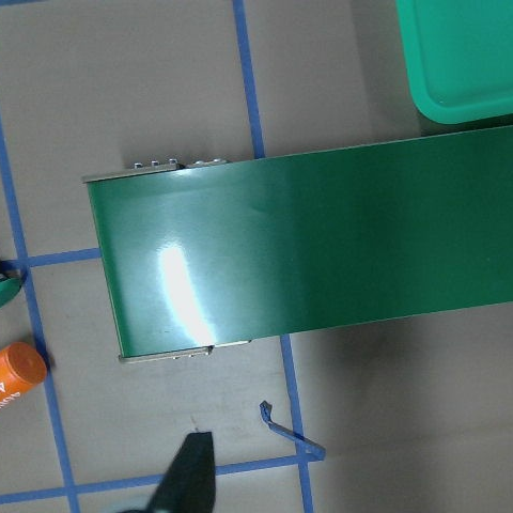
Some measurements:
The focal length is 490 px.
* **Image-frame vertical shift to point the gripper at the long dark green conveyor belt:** Up.
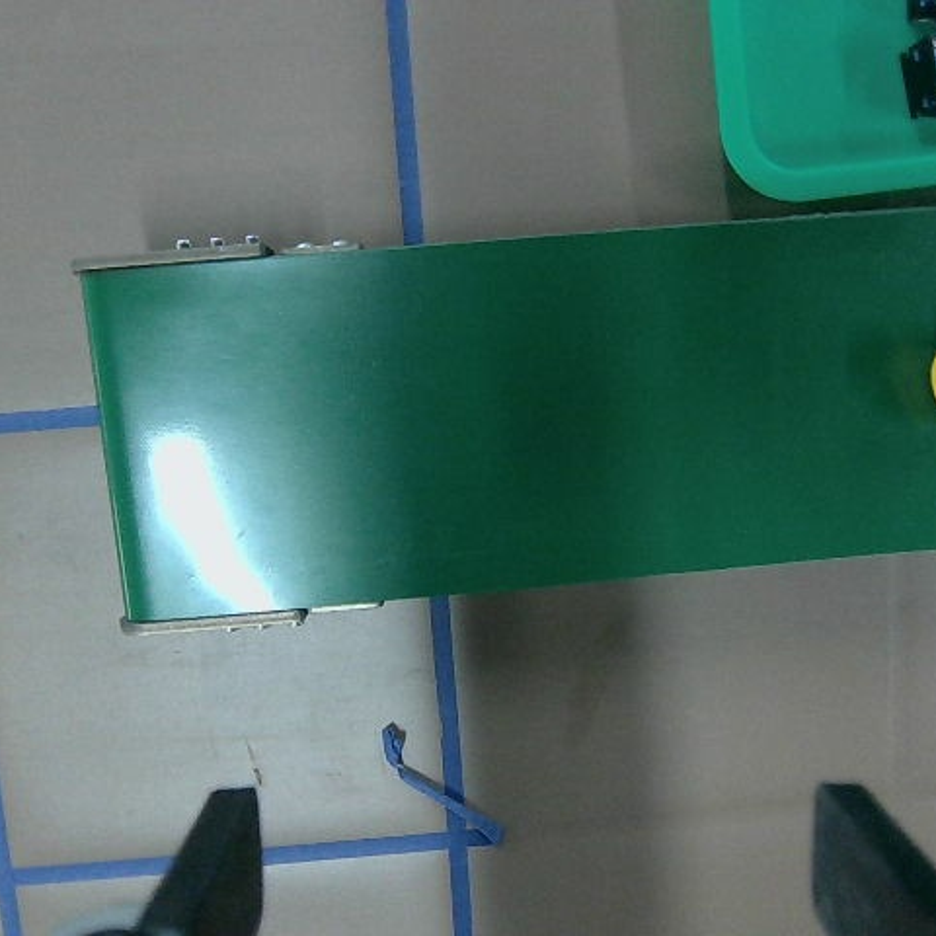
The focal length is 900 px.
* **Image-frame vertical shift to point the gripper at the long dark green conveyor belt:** Up.
